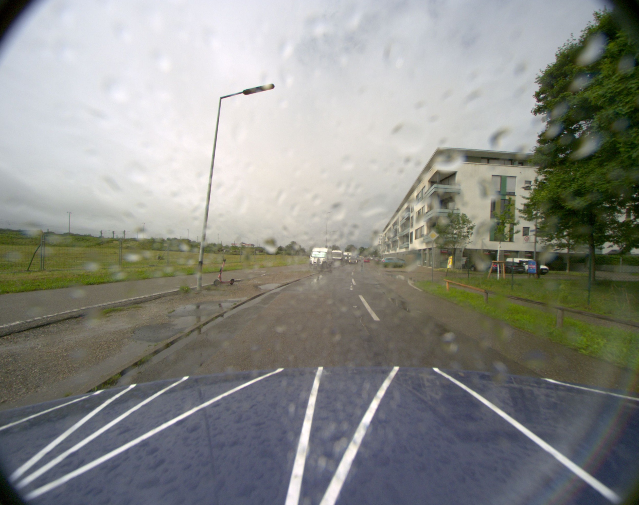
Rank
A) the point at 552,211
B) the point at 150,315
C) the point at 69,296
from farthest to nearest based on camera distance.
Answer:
the point at 552,211 → the point at 69,296 → the point at 150,315

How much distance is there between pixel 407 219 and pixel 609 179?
1968 inches

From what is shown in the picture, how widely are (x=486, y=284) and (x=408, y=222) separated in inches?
1904

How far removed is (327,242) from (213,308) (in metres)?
30.0

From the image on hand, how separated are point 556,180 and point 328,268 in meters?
19.6

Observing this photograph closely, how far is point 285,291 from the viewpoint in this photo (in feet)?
33.5

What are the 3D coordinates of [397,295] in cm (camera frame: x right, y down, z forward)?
(317, 168, 927)

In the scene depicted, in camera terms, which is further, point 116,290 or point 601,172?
point 601,172

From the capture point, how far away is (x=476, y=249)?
110 ft

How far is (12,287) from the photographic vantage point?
7020 mm

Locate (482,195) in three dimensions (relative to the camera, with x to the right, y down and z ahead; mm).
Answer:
(23953, -8767, 33287)

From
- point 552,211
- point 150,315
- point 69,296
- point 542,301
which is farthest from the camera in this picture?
point 552,211

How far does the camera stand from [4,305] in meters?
5.42

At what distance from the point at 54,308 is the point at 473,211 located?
4092cm

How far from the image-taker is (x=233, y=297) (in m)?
8.34

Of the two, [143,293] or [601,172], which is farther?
[601,172]

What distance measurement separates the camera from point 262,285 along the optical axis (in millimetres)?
11706

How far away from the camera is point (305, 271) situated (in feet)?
66.8

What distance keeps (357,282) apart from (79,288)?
1183 cm

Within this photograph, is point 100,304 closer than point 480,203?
Yes

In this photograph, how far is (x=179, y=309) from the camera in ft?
21.0

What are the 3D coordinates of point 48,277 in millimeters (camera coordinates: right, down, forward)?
(-10774, 897, 8885)

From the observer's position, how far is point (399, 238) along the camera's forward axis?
6878 centimetres
